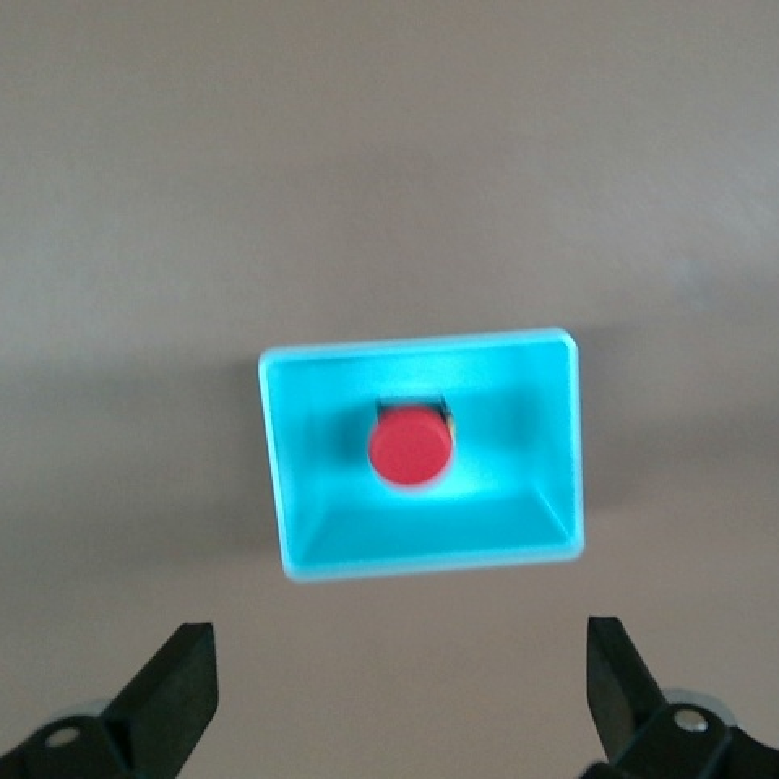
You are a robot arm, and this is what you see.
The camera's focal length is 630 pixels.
Check this for me: is the button narrower than 5 centimeters? Reply YES or NO.

YES

Getting the box near (289,487) to the button means moving it which way on screen, right or left?

right

